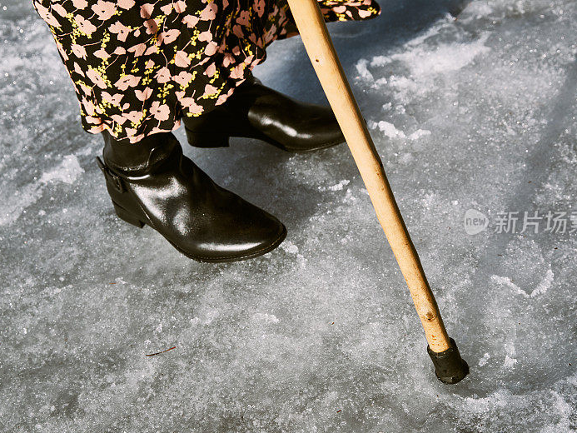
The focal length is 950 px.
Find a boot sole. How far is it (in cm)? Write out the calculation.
Position in the image: (197, 258)
Edges: (114, 210), (269, 251)
Apparent span = sqrt((269 - 114)^2 + (251 - 210)^2) = 160 px
Physical span: about 22.7 cm
Depth = focal length * physical span / apparent span = 950 * 22.7 / 160 = 134.8 cm
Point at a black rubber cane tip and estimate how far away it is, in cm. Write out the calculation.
Position in the image: (449, 364)
Edges: (442, 351), (457, 381)
Apparent span = sqrt((457 - 442)^2 + (381 - 351)^2) = 34 px
Physical span: about 3.9 cm
Depth = focal length * physical span / apparent span = 950 * 3.9 / 34 = 109.0 cm
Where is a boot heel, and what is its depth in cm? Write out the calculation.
Position in the image: (206, 139)
Edges: (186, 136), (229, 141)
Apparent span = sqrt((229 - 186)^2 + (141 - 136)^2) = 43 px
Physical span: about 6.4 cm
Depth = focal length * physical span / apparent span = 950 * 6.4 / 43 = 141.4 cm
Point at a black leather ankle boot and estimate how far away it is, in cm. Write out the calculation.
Position in the image: (183, 201)
Edges: (103, 153), (270, 250)
Apparent span = sqrt((270 - 103)^2 + (250 - 153)^2) = 193 px
Physical span: about 25.7 cm
Depth = focal length * physical span / apparent span = 950 * 25.7 / 193 = 126.5 cm
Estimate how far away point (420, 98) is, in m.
1.443
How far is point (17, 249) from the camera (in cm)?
137.2
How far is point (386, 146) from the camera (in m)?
1.384
